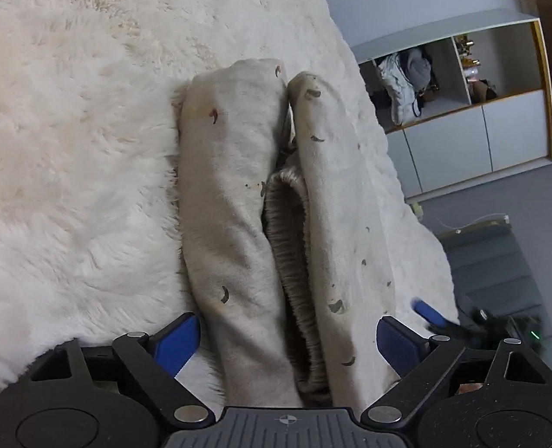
Could you check which is nearer to the camera, the spot at (491, 295) or the spot at (496, 50)?

I'd say the spot at (491, 295).

Quick one: depth of the spot at (536, 95)? No need to be exact.

I'd say 1.7 meters.

In this picture, how far from the camera is the spot at (509, 112)? No need to be exact.

Looks like 1.8 meters.

Give me the depth of the spot at (484, 108). No need to be exact.

1.8 meters, roughly.

Does the spot at (536, 131) sit beyond the 4 meters mark from the camera? (Y/N)

N

Measure the straight-line distance from the spot at (484, 108) to the spot at (496, 50). No need to be exact.

I'd say 0.6 meters.

Estimate how far from the lens the spot at (502, 137) is. No need to be exact.

Around 1.9 meters.

